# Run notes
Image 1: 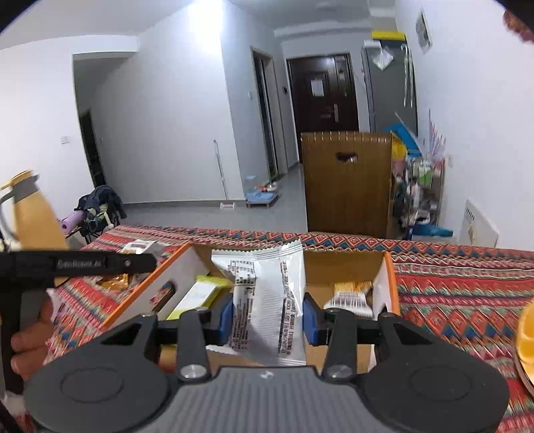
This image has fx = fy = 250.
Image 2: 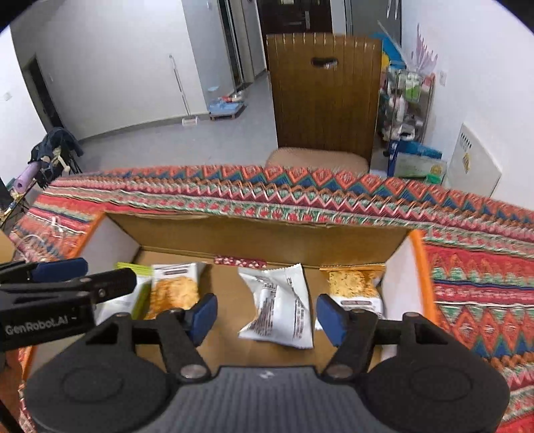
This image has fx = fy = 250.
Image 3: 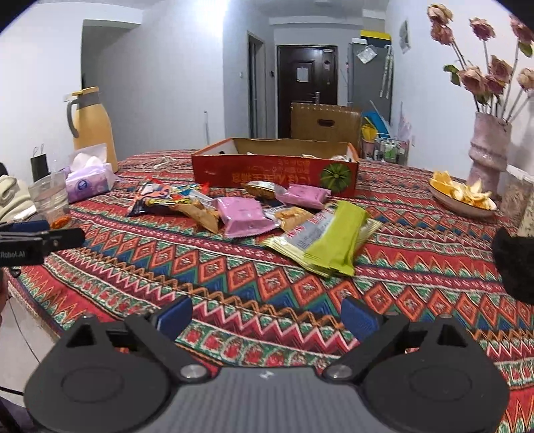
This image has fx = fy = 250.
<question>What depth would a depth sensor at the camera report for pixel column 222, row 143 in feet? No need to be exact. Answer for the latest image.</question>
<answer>2 ft.</answer>
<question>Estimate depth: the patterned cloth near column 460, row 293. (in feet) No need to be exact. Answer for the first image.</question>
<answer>1 ft.</answer>
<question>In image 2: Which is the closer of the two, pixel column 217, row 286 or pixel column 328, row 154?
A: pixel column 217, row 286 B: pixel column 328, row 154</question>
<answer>A</answer>
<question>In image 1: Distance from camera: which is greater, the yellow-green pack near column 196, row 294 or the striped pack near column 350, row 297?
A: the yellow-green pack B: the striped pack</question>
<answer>A</answer>
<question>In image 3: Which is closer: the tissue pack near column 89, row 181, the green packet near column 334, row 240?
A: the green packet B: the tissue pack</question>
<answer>A</answer>
